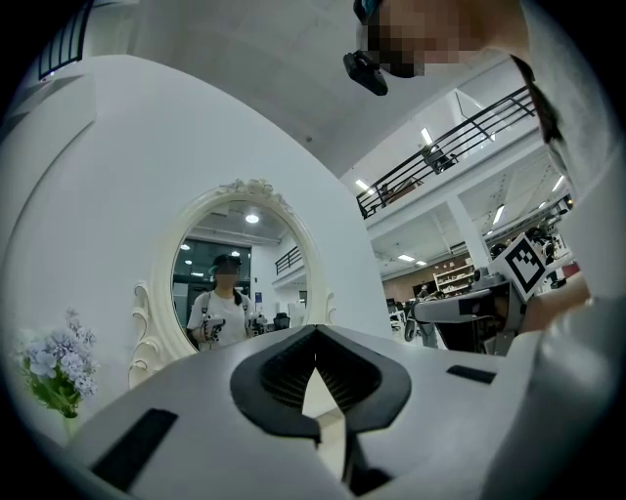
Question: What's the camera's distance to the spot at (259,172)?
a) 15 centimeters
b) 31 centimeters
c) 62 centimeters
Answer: c

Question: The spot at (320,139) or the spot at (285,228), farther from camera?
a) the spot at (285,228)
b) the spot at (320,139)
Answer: b

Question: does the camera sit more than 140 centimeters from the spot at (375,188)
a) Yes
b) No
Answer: a

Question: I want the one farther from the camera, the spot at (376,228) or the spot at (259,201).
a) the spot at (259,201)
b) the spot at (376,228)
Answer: b

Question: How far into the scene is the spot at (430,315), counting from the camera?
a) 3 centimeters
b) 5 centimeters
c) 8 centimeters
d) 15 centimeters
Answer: d

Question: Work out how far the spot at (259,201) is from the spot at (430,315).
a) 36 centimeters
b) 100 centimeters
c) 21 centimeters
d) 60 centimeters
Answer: d

